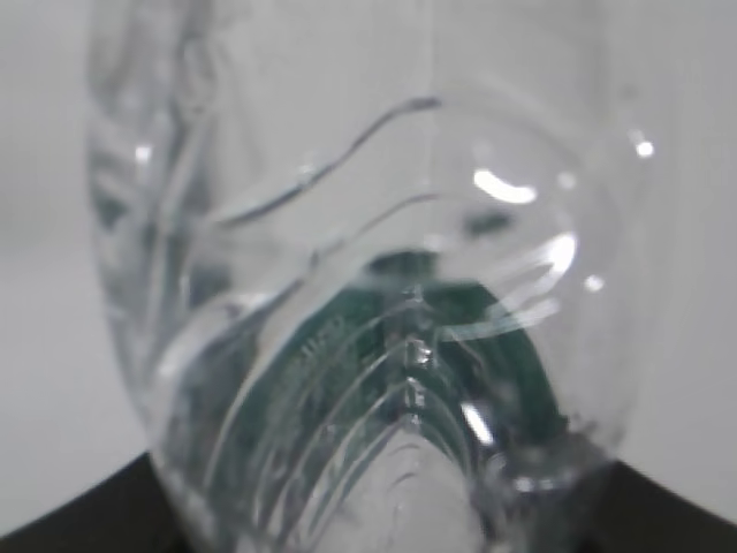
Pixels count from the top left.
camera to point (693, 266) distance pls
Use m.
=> 0.360 metres.
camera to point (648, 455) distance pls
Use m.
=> 0.376 metres.
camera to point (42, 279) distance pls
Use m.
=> 0.320 metres.
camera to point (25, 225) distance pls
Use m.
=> 0.301 metres.
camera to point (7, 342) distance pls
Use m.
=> 0.312 metres.
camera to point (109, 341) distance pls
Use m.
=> 0.381 metres.
